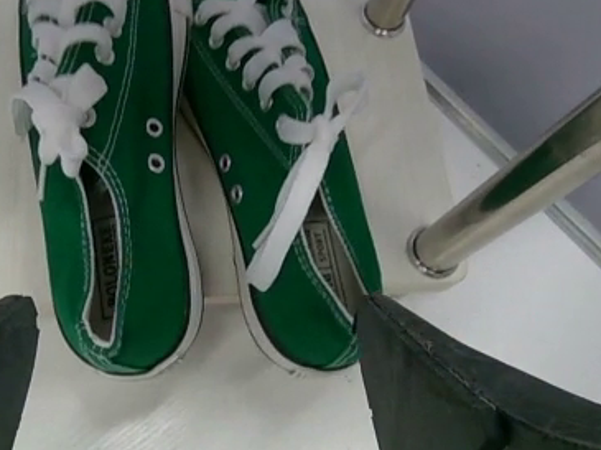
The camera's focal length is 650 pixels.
(1) Quick sanity check: is the green sneaker located at (104, 4) closer than 39 cm to the end effector tips?
Solution: yep
